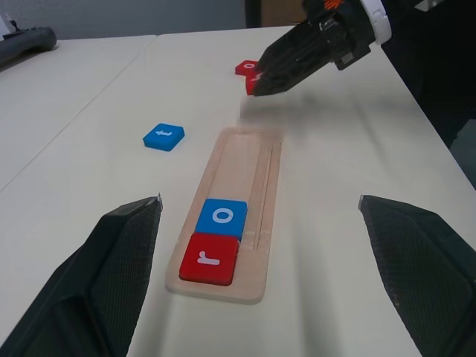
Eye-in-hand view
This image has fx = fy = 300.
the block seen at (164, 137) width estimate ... 37 millimetres
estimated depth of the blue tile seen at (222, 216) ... 220 millimetres
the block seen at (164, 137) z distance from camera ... 311 millimetres
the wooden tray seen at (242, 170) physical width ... 66 millimetres
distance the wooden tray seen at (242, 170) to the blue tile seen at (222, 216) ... 63 millimetres
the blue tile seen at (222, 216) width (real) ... 34 millimetres
